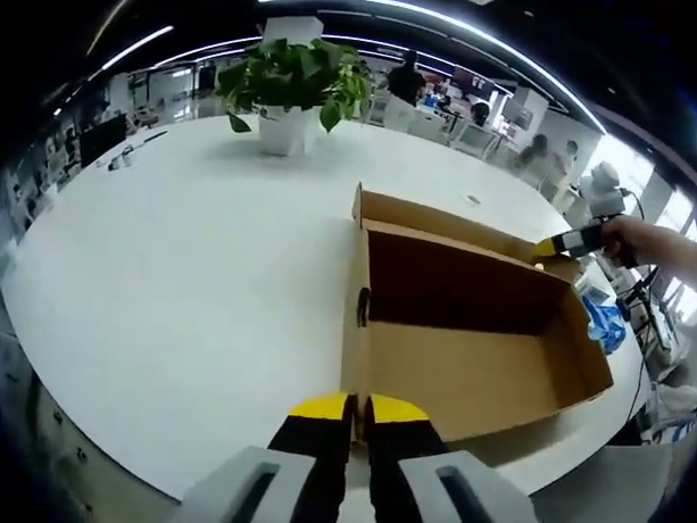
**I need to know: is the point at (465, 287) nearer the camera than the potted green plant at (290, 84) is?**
yes

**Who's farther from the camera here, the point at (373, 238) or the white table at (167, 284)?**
That's the white table at (167, 284).

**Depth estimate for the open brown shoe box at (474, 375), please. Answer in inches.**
I'd say 7.6 in.

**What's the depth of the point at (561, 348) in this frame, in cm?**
The point at (561, 348) sits about 20.6 cm away.

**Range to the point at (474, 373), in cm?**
19.5 cm or so.

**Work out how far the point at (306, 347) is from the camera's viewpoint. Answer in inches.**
It's about 8.1 in away.

